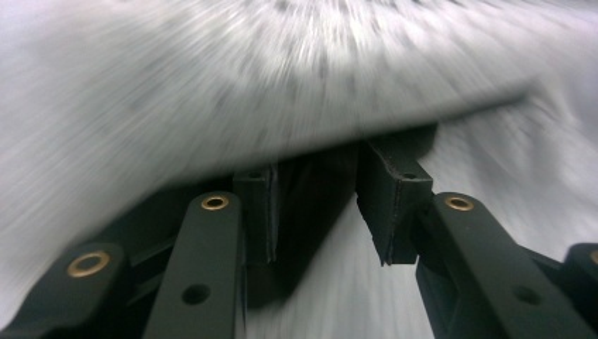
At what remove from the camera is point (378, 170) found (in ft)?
0.29

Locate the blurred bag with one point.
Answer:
(282, 85)

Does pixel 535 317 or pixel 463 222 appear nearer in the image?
pixel 535 317

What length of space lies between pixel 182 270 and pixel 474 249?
0.06 metres

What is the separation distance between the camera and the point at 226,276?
0.06m

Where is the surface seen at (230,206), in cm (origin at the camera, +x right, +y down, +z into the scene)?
(-1.6, 0.9, 7.4)

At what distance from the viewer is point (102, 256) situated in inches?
2.37

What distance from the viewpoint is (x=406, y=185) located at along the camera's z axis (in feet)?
0.26

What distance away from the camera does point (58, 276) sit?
5.5 cm

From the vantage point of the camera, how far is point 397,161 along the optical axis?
8.7cm

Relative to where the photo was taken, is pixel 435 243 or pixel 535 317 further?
pixel 435 243

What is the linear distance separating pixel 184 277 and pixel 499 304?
0.05 metres

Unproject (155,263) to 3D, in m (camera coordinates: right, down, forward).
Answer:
(-0.033, 0.022, 0.070)

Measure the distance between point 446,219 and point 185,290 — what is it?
5.6 cm

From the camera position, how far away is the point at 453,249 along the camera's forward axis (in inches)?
2.42

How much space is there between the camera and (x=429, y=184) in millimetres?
80
